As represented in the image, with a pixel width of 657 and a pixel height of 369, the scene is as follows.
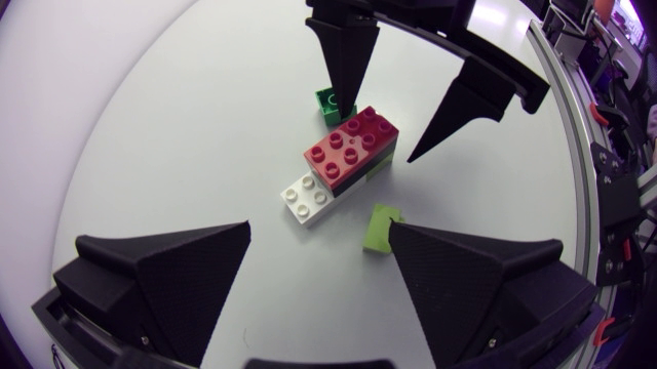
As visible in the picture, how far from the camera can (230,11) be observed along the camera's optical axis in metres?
0.401

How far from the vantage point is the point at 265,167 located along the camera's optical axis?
0.217 m

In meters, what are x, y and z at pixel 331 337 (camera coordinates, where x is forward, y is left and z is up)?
(0.145, -0.010, -0.132)

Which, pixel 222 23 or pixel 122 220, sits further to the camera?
pixel 222 23

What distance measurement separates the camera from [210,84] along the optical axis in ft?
0.950

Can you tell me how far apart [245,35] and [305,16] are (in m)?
0.103

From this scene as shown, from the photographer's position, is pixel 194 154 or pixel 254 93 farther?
pixel 254 93

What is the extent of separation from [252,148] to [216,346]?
0.660 feet

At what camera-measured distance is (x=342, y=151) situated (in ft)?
0.512

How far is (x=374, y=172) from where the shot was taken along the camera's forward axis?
0.187m

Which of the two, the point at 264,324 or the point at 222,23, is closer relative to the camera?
the point at 264,324

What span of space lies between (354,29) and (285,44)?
0.195 meters

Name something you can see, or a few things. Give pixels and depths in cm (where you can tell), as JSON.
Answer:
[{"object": "white brick", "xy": [307, 195], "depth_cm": 17.9}, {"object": "loose lime brick", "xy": [382, 228], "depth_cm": 14.7}, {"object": "dark green brick", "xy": [331, 103]}, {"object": "long red brick", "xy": [353, 149], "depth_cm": 15.3}]

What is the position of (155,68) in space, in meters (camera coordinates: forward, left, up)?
(0.369, 0.338, 0.206)

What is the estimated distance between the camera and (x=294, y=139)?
0.735ft

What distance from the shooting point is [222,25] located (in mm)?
375

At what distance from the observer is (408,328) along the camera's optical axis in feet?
0.449

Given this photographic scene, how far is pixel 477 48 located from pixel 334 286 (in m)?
0.181
